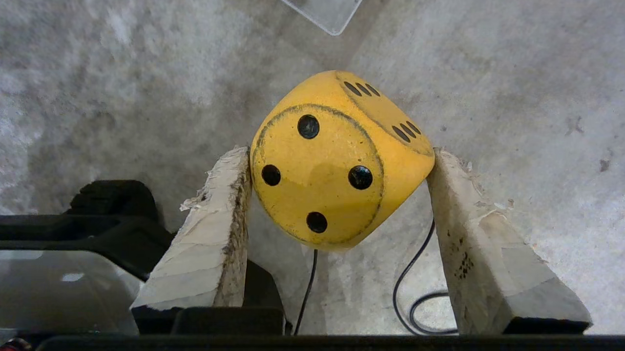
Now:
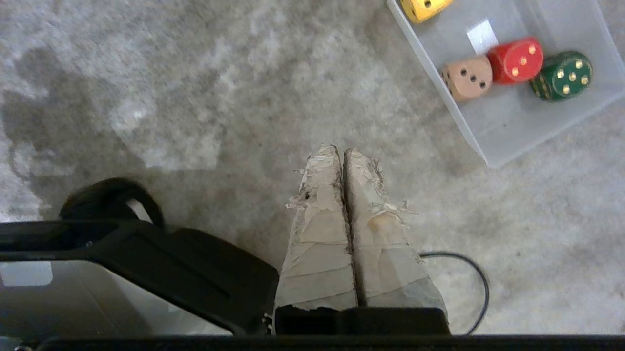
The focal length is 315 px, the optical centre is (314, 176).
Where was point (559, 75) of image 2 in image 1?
out of view
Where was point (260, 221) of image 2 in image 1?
[181, 194]
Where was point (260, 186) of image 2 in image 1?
[166, 158]
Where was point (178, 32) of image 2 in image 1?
[36, 45]
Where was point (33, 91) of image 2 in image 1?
out of view
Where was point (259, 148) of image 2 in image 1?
[148, 122]
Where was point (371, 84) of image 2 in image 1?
[214, 17]
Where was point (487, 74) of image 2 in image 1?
out of view
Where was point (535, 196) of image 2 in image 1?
[426, 59]
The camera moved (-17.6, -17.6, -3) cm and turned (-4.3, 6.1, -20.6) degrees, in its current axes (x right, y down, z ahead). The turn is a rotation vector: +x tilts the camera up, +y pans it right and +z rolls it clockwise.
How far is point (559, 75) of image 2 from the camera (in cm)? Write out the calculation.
Match in image 1: out of view, so can't triangulate
Depth ≈ 38.7 cm
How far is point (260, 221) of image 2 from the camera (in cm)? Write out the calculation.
Match in image 1: (181, 194)
Lens distortion: small
Without the rotation = (181, 194) rotated by (4.3, -6.1, 20.6) degrees = (146, 114)
Parallax in x = 146 - 260 = -114 px
Pixels from centre = 146 - 314 = -168 px
Depth = (focal length × move right - pixels from centre × move ahead) / parallax = (315 × (-17.6) - (-168) × (-3)) / (-114) = (-5544 - 504) / (-114) = -6048 / (-114) = 53.1 cm
